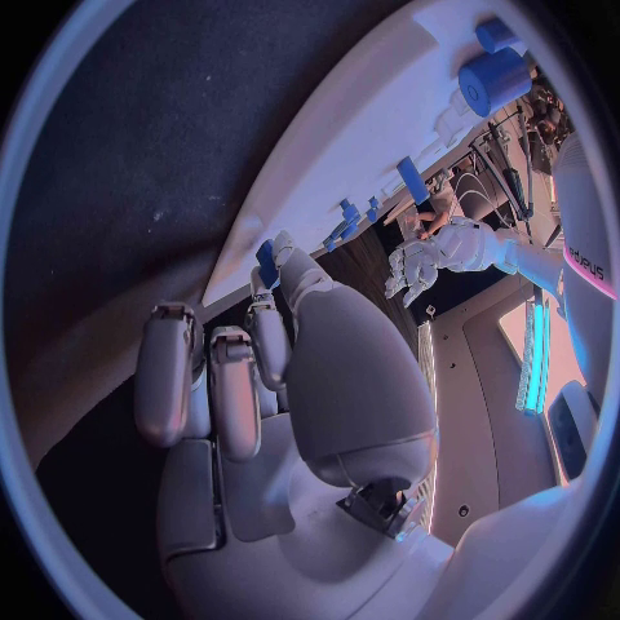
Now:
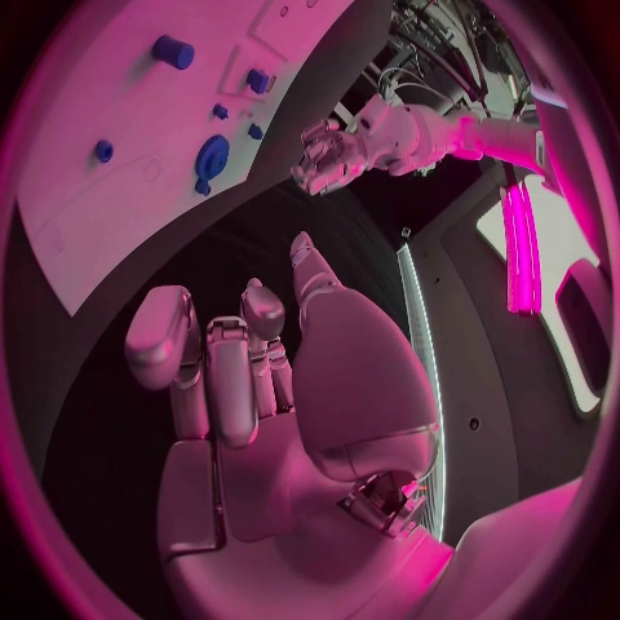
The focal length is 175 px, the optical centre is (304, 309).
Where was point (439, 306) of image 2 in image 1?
[450, 391]
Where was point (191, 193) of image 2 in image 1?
[319, 243]
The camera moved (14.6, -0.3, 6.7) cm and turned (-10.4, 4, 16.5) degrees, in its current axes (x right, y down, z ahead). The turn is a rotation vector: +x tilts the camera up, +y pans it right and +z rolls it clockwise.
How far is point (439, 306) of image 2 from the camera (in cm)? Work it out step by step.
In image 1: (450, 391)
Lens distortion: too large to triangulate
Depth ≈ 162.3 cm
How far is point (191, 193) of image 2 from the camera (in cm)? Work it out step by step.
In image 1: (319, 243)
Lens distortion: too large to triangulate
Depth ≈ 21.6 cm
